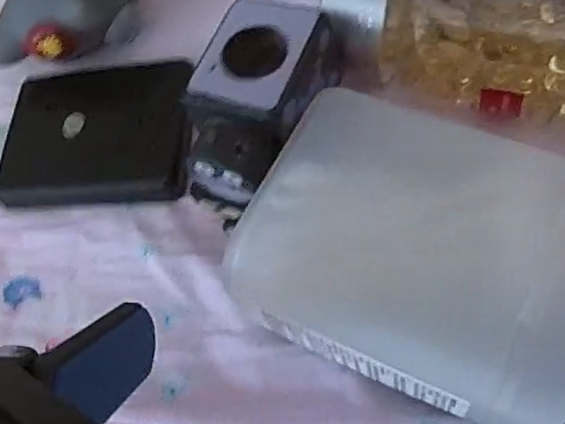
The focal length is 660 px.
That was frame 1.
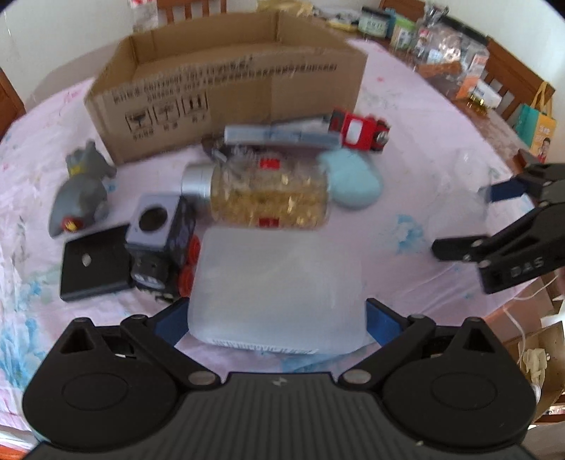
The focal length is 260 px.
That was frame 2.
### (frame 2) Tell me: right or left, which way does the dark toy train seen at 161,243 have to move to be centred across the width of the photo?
right

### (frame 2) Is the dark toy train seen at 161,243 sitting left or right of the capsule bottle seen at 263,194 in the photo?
left

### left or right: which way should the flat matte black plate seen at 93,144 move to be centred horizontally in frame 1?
right

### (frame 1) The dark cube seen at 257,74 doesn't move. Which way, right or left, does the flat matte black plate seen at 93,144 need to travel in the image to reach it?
right

